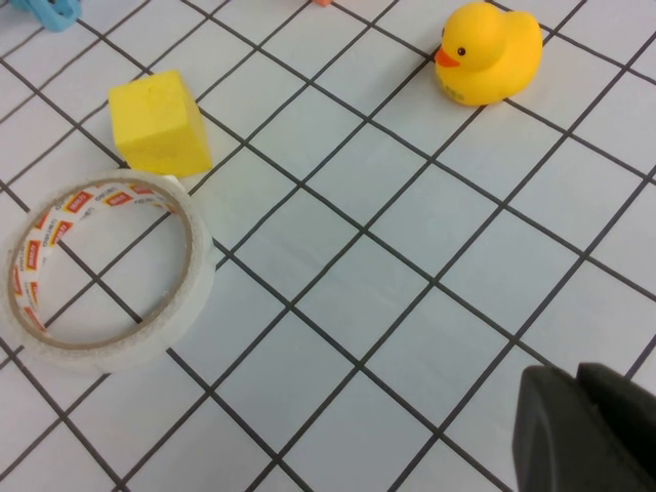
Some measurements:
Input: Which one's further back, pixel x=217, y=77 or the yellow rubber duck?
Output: Pixel x=217, y=77.
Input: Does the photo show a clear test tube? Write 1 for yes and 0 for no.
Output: 0
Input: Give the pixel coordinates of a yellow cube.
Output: x=157, y=123
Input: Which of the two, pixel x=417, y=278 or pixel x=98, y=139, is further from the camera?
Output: Pixel x=98, y=139.
